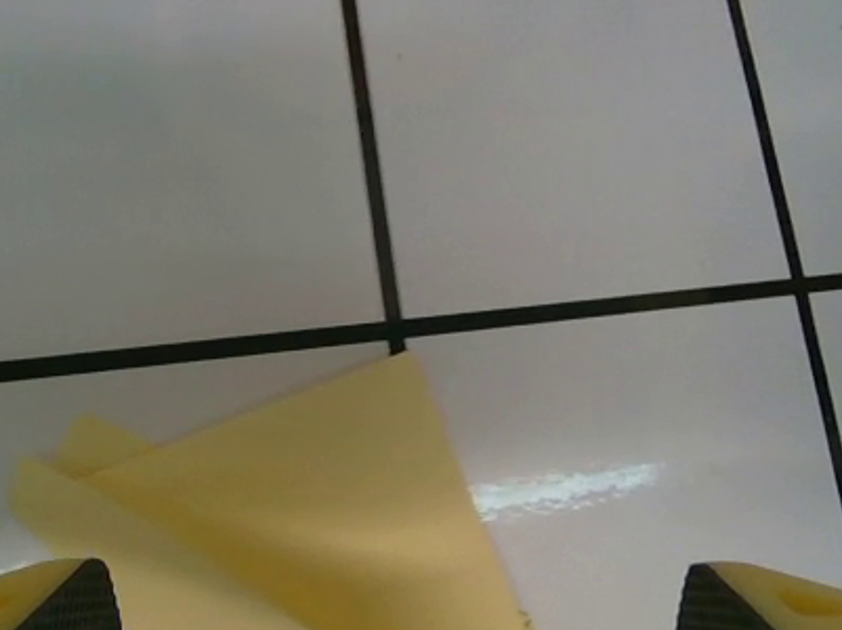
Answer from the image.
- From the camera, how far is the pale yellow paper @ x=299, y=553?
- 16.1 cm
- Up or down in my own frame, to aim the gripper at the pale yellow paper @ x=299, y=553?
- down
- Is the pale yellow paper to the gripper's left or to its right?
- left
